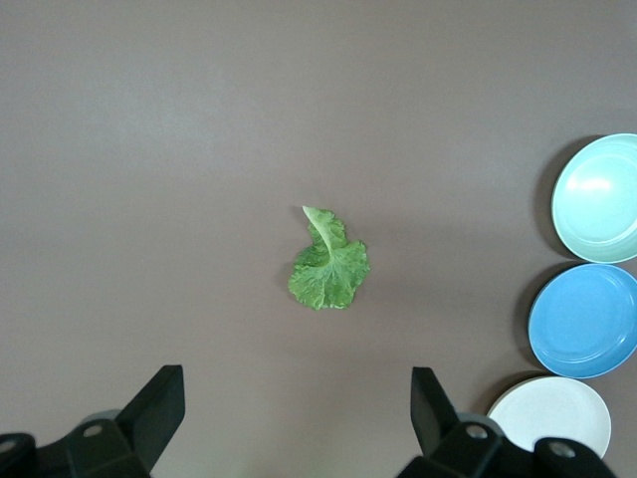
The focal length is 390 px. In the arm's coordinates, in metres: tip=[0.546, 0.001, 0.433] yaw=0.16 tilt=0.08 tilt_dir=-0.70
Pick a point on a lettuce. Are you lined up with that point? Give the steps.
Lettuce: at (330, 269)
Going straight down, the gripper lands at: (301, 242)
Gap right in the image ≈ 0.044 m
Gap up in the image ≈ -0.040 m
Image right, in the arm's axes = (cos(yaw), sin(yaw)) = (cos(0.16), sin(0.16)) = (0.987, 0.159)
Image up, in the arm's axes = (-sin(yaw), cos(yaw)) = (-0.159, 0.987)
Move = gap right × image right + gap up × image up = 0.044 × (0.987, 0.159) + (-0.040) × (-0.159, 0.987) = (0.050, -0.032) m
Target = tip + move = (0.546, 0.001) + (0.050, -0.032) = (0.596, -0.031) m
Distance to move = √(0.050² + (-0.032)²) = 0.059 m
Lined up (within 0.02 m)? 0.059 ≥ 0.02, so no
